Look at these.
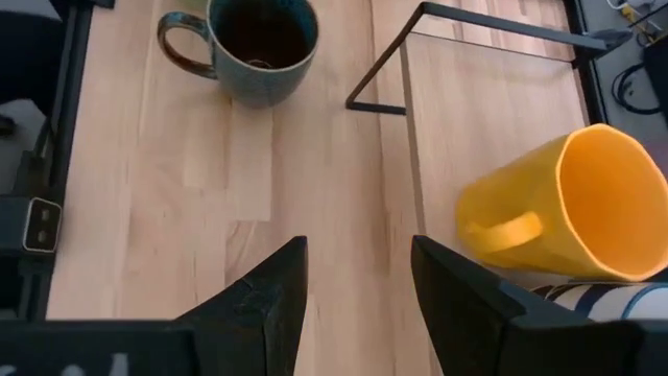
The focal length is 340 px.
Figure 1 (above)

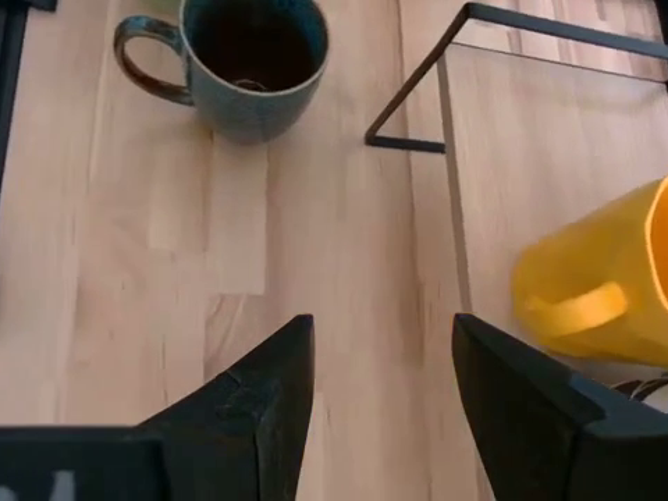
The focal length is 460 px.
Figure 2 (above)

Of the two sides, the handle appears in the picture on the right.
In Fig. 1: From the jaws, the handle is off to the right as seen in the photo.
